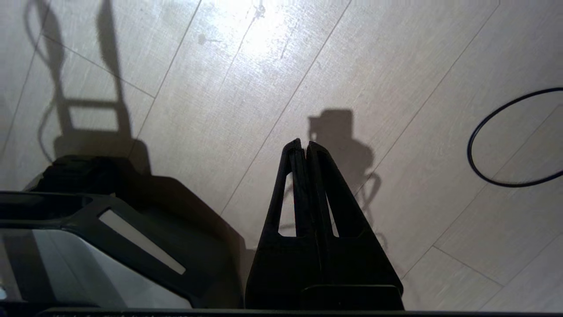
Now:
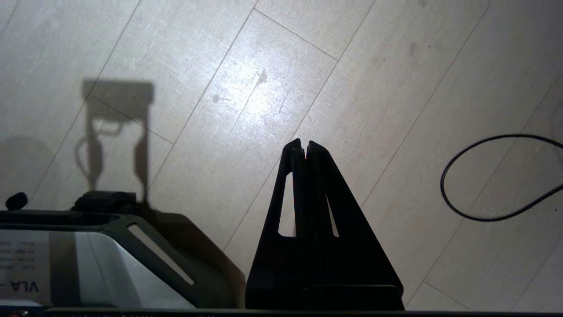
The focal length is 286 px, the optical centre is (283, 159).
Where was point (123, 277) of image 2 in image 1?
[99, 276]
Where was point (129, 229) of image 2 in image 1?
[101, 218]
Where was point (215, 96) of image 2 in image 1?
[201, 36]
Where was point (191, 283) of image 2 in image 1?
[182, 272]
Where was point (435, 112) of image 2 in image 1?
[476, 59]
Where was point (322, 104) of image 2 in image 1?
[335, 47]
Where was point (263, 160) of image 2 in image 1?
[261, 116]
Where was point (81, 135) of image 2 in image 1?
[42, 87]
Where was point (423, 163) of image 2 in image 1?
[452, 121]
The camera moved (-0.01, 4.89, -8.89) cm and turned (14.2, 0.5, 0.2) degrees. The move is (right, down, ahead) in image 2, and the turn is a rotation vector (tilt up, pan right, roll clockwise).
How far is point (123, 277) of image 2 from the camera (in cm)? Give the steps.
Match in image 1: (99, 276)
Lens distortion: small
Without the rotation = (99, 276) rotated by (-14.2, -0.5, -0.2) degrees = (68, 372)
Parallax in y = 372 - 277 = 95 px
Pixels from centre = 372 - 159 = 213 px
Depth = (focal length · move down - pixels from centre · move ahead) / parallax = (286 · 4.89 - 213 · (-8.89)) / 95 = (1398.54 - (-1893.57)) / 95 = 3292.11 / 95 = 34.7 cm
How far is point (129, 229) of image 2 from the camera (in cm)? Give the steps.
Match in image 1: (101, 218)
Lens distortion: small
Without the rotation = (101, 218) rotated by (-14.2, -0.5, -0.2) degrees = (81, 299)
Parallax in y = 299 - 229 = 70 px
Pixels from centre = 299 - 159 = 140 px
Depth = (focal length · move down - pixels from centre · move ahead) / parallax = (286 · 4.89 - 140 · (-8.89)) / 70 = (1398.54 - (-1244.6)) / 70 = 2643.14 / 70 = 37.8 cm
